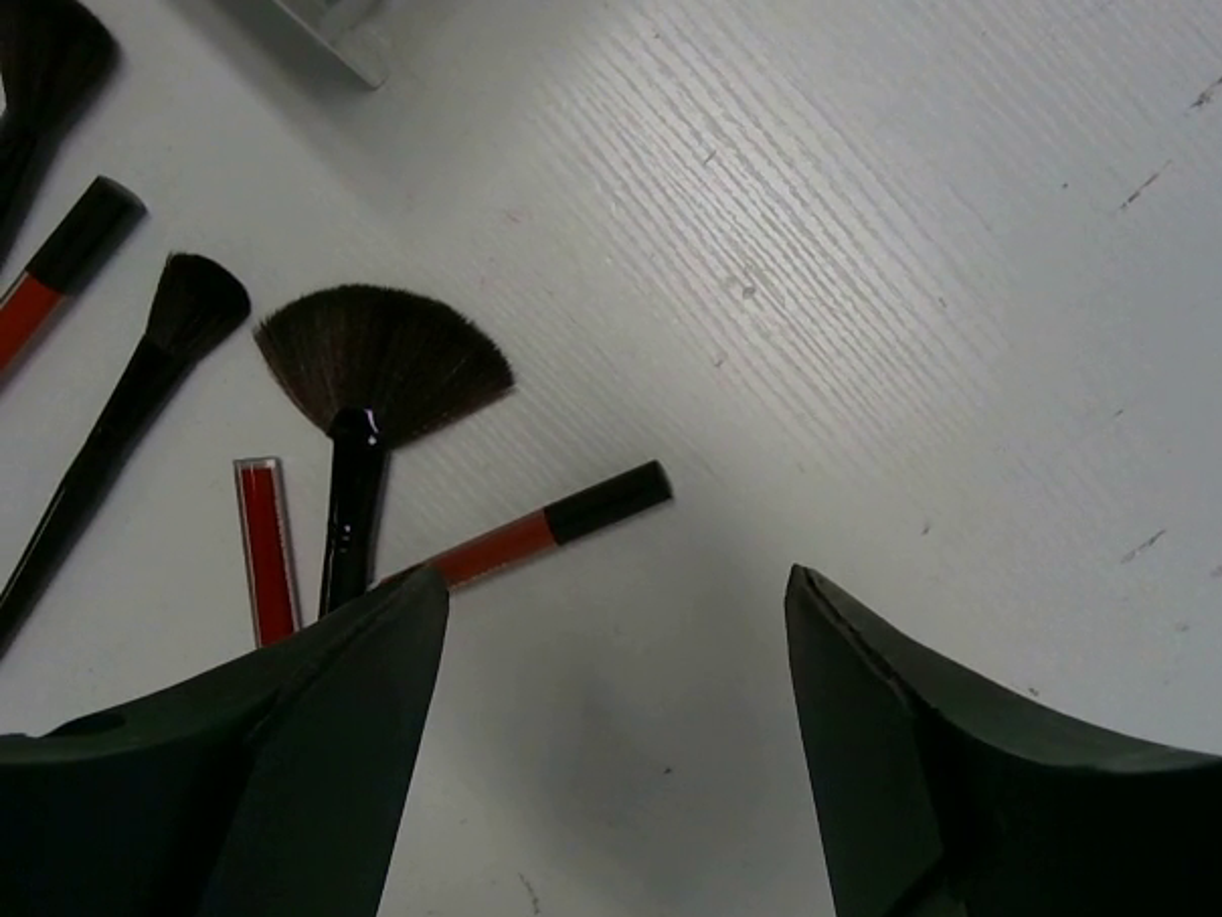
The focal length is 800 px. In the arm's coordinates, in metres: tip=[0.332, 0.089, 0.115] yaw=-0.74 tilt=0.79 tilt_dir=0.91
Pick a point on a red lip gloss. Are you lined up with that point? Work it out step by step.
Red lip gloss: at (106, 213)
Going straight down, the gripper lands at: (653, 518)
Gap right in the image: about -0.172 m
Gap up in the image: about 0.093 m
Image right, in the arm's axes = (cos(yaw), sin(yaw)) = (cos(-0.74), sin(-0.74)) = (0.738, -0.674)
Image up, in the arm's axes = (-sin(yaw), cos(yaw)) = (0.674, 0.738)
Move = gap right * image right + gap up * image up = -0.172 * (0.738, -0.674) + 0.093 * (0.674, 0.738) = (-0.064, 0.185) m
Goal = tip + move = (0.332, 0.089) + (-0.064, 0.185) = (0.268, 0.274) m
Distance to move = sqrt((-0.064)^2 + 0.185^2) = 0.196 m
Lined up (within 0.02 m)? 0.196 >= 0.02, so no
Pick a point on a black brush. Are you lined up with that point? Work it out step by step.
Black brush: at (385, 365)
Going straight down, the gripper lands at: (653, 518)
Gap right in the image: about -0.084 m
Gap up in the image: about 0.047 m
Image right, in the arm's axes = (cos(yaw), sin(yaw)) = (cos(-0.74), sin(-0.74)) = (0.738, -0.674)
Image up, in the arm's axes = (-sin(yaw), cos(yaw)) = (0.674, 0.738)
Move = gap right * image right + gap up * image up = -0.084 * (0.738, -0.674) + 0.047 * (0.674, 0.738) = (-0.030, 0.091) m
Goal = tip + move = (0.332, 0.089) + (-0.030, 0.091) = (0.302, 0.180) m
Distance to move = sqrt((-0.030)^2 + 0.091^2) = 0.096 m
Lined up (within 0.02 m)? 0.096 >= 0.02, so no
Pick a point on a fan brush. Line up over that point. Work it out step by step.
Fan brush: at (55, 51)
Going straight down, the gripper lands at: (653, 518)
Gap right in the image: about -0.184 m
Gap up in the image: about 0.141 m
Image right, in the arm's axes = (cos(yaw), sin(yaw)) = (cos(-0.74), sin(-0.74)) = (0.738, -0.674)
Image up, in the arm's axes = (-sin(yaw), cos(yaw)) = (0.674, 0.738)
Move = gap right * image right + gap up * image up = -0.184 * (0.738, -0.674) + 0.141 * (0.674, 0.738) = (-0.041, 0.228) m
Goal = tip + move = (0.332, 0.089) + (-0.041, 0.228) = (0.291, 0.317) m
Distance to move = sqrt((-0.041)^2 + 0.228^2) = 0.232 m
Lined up before the move (within 0.02 m)? 0.232 >= 0.02, so no
